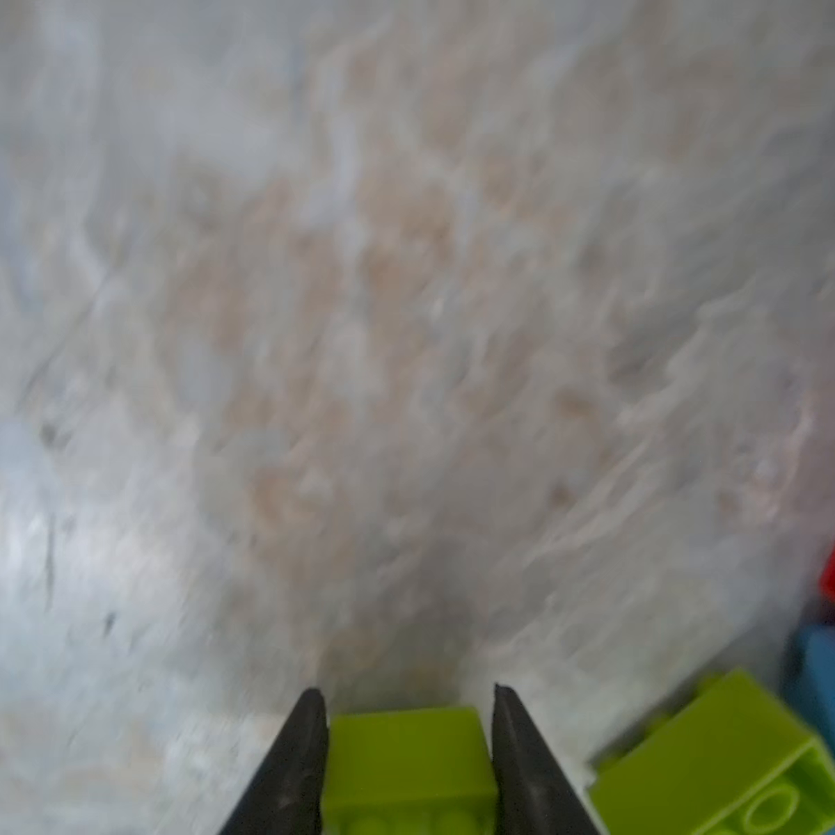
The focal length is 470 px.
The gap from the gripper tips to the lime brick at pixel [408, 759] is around 1.3 cm.
